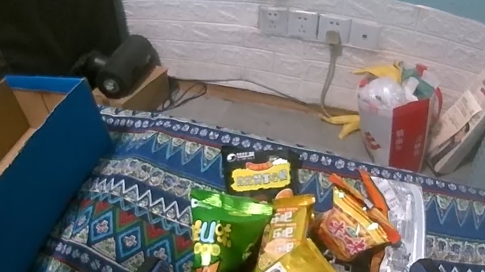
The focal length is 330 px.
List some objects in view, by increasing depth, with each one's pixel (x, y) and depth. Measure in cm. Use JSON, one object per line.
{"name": "orange snack bag", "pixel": [288, 226], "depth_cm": 29.1}
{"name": "black snack bag", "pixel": [260, 175], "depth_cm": 35.1}
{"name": "yellow rubber glove", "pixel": [394, 70], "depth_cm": 76.0}
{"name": "yellow rubber glove", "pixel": [350, 123], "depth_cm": 98.4}

